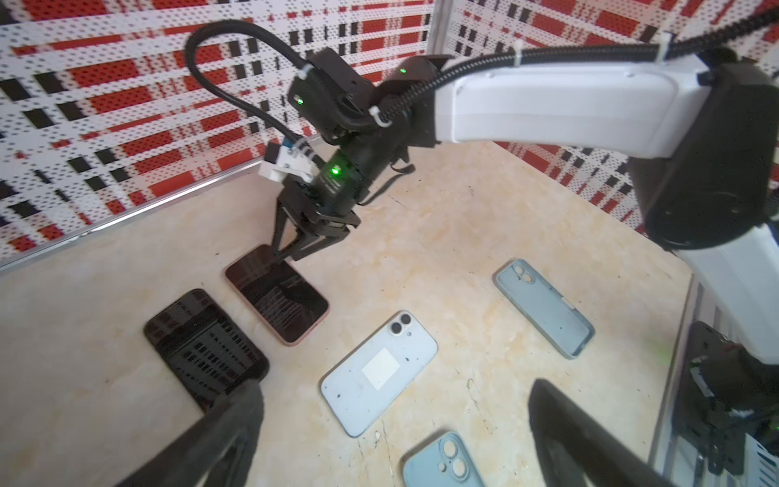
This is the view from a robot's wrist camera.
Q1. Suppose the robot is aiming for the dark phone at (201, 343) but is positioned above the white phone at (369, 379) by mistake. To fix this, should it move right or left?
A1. Left

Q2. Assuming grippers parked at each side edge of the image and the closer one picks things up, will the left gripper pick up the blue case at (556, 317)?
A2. No

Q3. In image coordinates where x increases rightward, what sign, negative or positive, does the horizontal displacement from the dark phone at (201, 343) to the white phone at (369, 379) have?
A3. Positive

